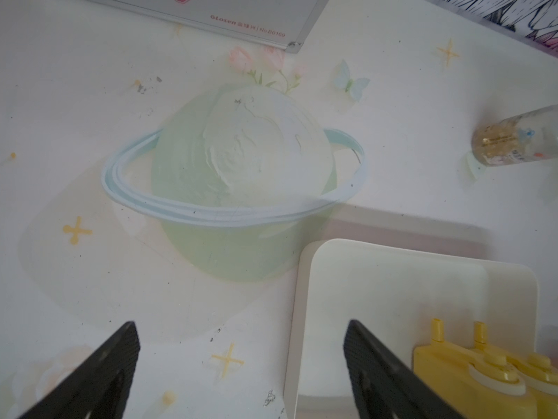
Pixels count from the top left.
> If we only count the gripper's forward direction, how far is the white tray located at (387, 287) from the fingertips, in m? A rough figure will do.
Estimated 0.14 meters.
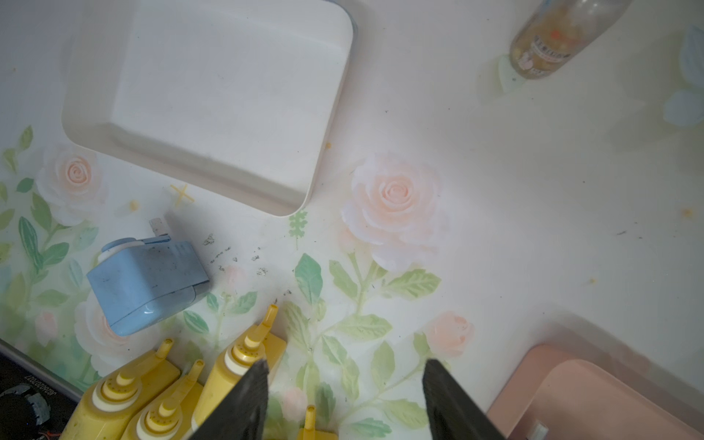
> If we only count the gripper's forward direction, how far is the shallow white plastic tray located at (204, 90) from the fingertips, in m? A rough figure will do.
Estimated 0.24 meters.
